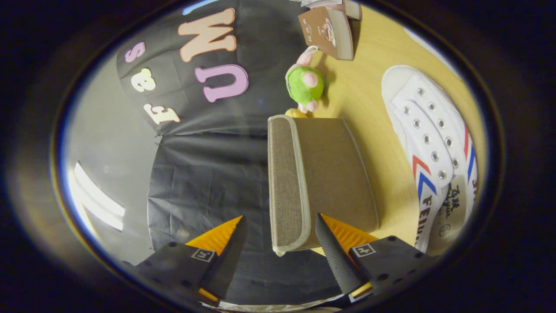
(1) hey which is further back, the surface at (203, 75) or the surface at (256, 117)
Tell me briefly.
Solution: The surface at (256, 117).
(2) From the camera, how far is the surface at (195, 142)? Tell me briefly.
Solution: Roughly 41.6 inches.
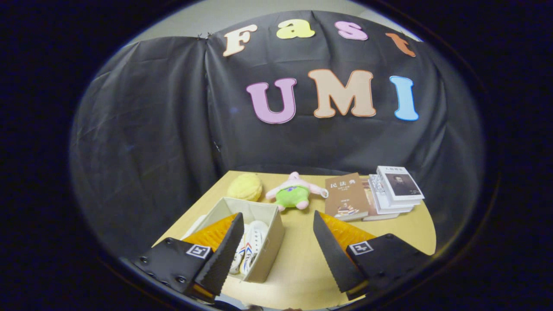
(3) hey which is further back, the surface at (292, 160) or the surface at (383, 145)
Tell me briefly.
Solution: The surface at (292, 160).
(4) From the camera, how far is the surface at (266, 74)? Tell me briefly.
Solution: Roughly 28.8 inches.
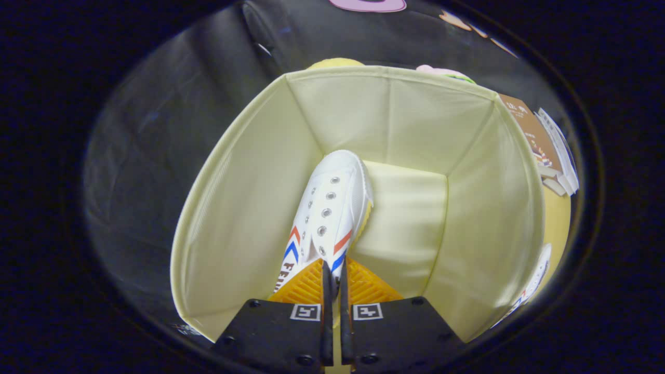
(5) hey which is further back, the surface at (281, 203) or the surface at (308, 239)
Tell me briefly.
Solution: The surface at (281, 203).
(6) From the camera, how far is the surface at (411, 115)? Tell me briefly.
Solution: Roughly 5.3 inches.
